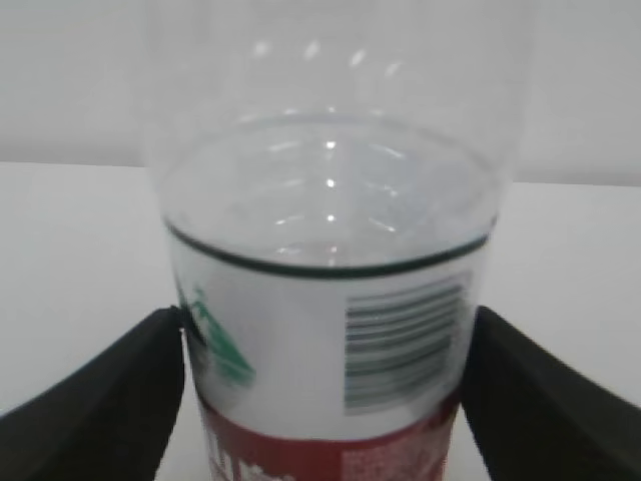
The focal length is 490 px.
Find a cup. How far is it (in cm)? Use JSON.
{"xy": [331, 139], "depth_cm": 32.9}
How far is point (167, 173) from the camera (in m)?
0.32
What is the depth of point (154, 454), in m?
0.09
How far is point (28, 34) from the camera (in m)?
0.29
